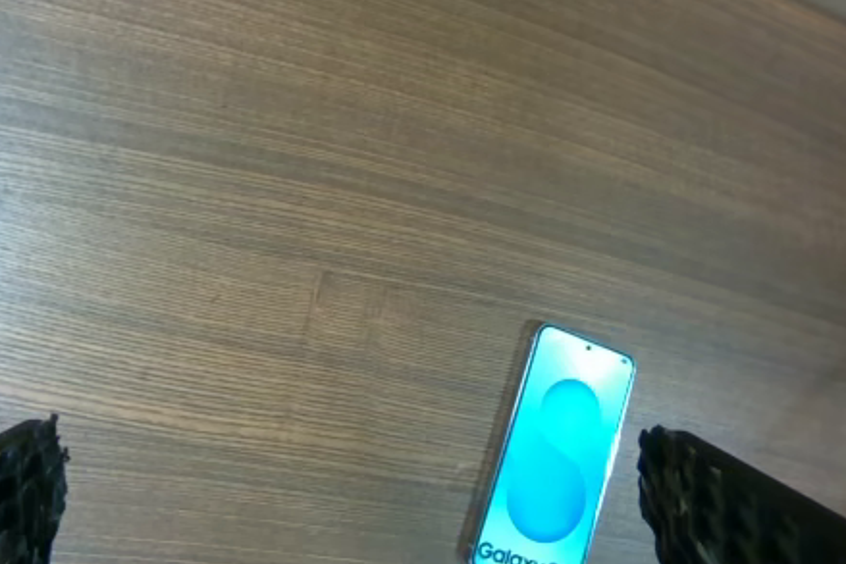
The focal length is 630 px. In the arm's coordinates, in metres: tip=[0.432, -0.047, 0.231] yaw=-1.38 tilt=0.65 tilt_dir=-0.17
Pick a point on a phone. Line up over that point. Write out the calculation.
Phone: at (563, 430)
Where the gripper would land: (241, 365)
Offset right in the picture ≈ 0.186 m
Offset up in the picture ≈ -0.039 m
Picture right, in the arm's axes = (cos(yaw), sin(yaw)) = (cos(-1.38), sin(-1.38)) = (0.190, -0.982)
Picture up, in the arm's axes = (-sin(yaw), cos(yaw)) = (0.982, 0.190)
Move = offset right * picture right + offset up * picture up = 0.186 * (0.190, -0.982) + (-0.039) * (0.982, 0.190) = (-0.003, -0.190) m
Target = tip + move = (0.432, -0.047) + (-0.003, -0.190) = (0.429, -0.237) m
Length of the move = sqrt((-0.003)^2 + (-0.190)^2) = 0.190 m
Lined up already (within 0.02 m)? 0.190 >= 0.02, so no
